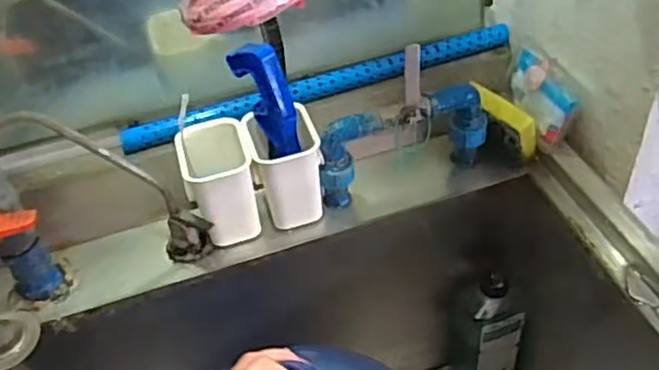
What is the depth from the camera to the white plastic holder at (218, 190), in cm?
72.7
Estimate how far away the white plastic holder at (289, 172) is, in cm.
73.7
